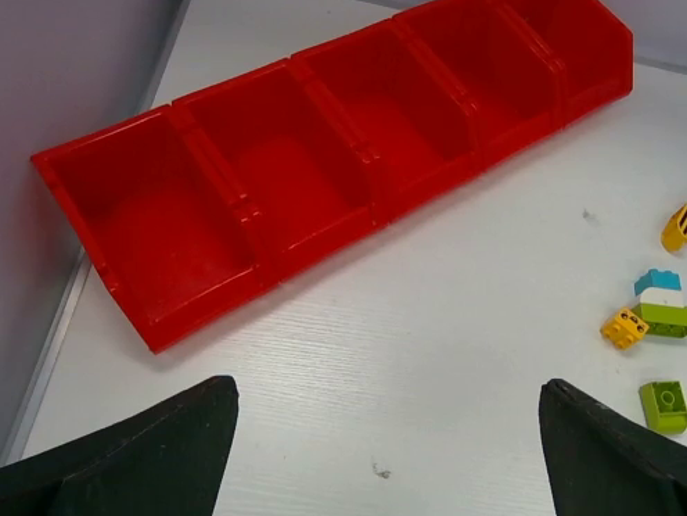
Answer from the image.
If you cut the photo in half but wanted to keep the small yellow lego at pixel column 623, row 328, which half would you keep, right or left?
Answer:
Right
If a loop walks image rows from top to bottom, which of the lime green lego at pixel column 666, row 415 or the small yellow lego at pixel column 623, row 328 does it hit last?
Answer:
The lime green lego
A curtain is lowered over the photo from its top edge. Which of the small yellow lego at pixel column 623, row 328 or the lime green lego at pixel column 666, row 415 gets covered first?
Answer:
The small yellow lego
